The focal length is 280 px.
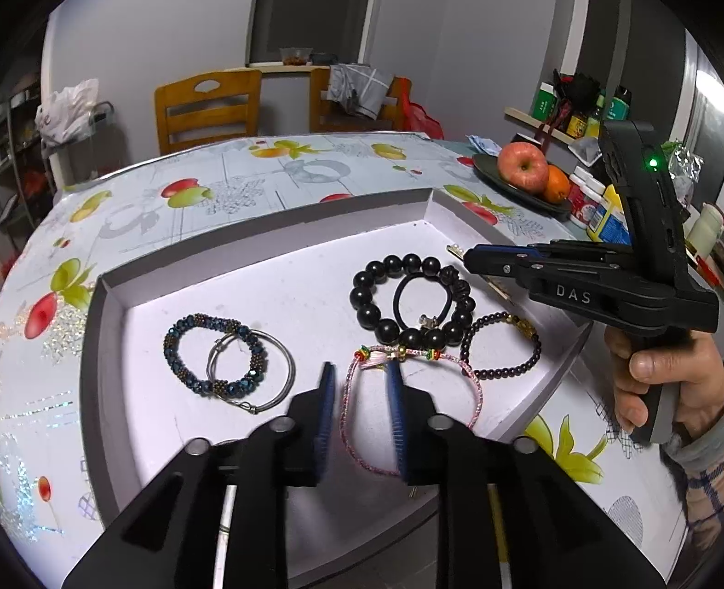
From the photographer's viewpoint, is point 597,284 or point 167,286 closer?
point 597,284

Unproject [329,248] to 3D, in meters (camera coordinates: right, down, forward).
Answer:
(-0.026, -0.036, 0.224)

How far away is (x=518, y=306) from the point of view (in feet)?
0.684

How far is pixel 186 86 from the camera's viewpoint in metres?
0.670

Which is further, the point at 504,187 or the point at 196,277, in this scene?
the point at 504,187

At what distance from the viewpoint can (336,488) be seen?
0.348 feet

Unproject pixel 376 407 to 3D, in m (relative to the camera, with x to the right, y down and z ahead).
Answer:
(0.007, 0.058, 0.138)

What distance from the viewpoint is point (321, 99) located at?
2.970ft

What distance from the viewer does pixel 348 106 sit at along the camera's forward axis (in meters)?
0.922

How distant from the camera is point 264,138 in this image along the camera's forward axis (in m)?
0.431

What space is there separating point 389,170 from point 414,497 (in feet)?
1.276

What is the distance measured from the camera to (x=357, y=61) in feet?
3.308

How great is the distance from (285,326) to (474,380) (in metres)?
0.116

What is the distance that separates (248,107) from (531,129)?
3.374ft

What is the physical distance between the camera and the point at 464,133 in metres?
1.058

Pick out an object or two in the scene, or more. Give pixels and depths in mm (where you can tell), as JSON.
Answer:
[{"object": "small dark bead bracelet", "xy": [500, 375]}, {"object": "pin", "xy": [453, 249], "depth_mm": 217}, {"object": "white tray", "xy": [270, 236], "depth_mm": 196}, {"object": "big black bead bracelet", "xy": [362, 295]}, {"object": "pink cord bracelet", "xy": [408, 358]}, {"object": "blue bead bracelet", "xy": [178, 359]}]

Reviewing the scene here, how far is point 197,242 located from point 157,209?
162 millimetres

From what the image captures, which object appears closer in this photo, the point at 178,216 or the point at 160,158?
the point at 178,216
